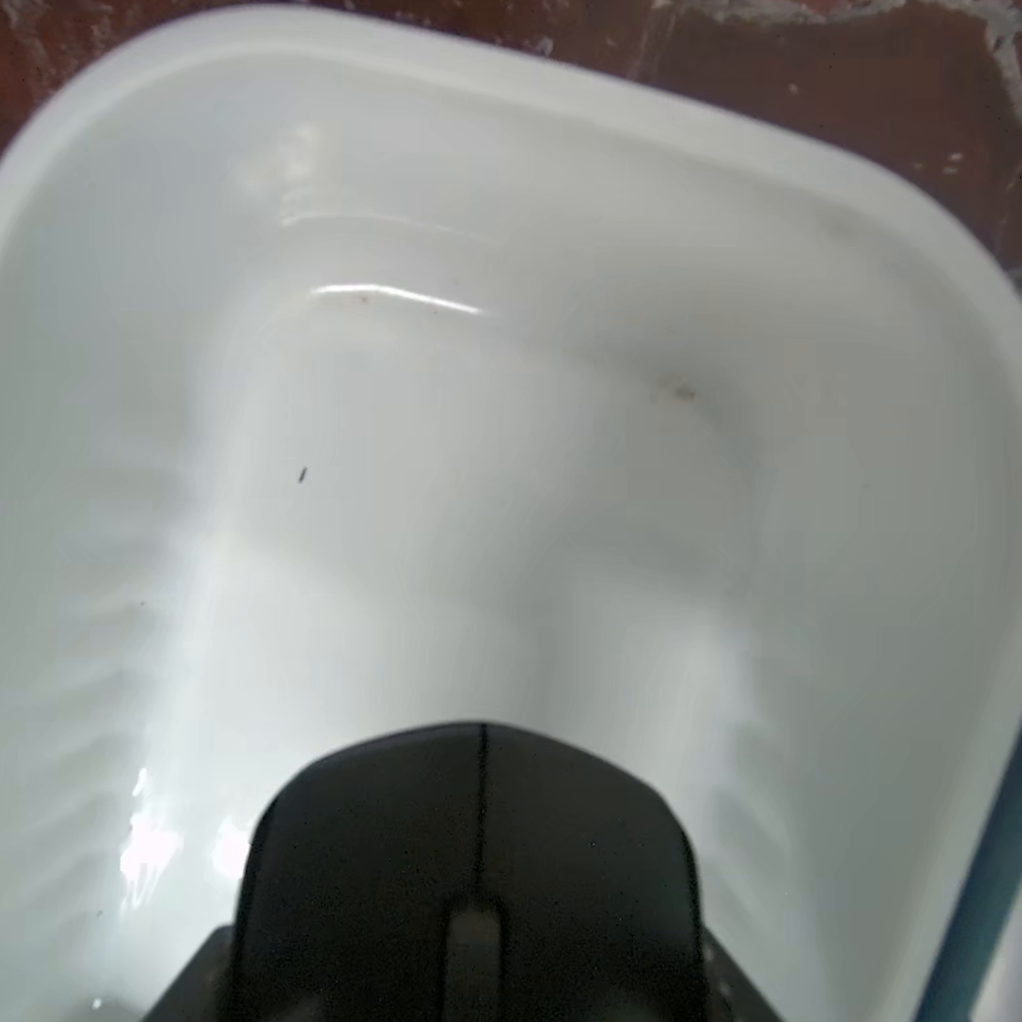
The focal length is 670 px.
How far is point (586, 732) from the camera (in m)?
0.164
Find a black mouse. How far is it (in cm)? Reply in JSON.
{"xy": [464, 1020], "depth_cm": 6.9}
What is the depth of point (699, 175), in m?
0.096
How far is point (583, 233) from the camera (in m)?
0.116
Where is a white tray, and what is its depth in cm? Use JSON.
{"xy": [471, 386], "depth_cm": 15.5}
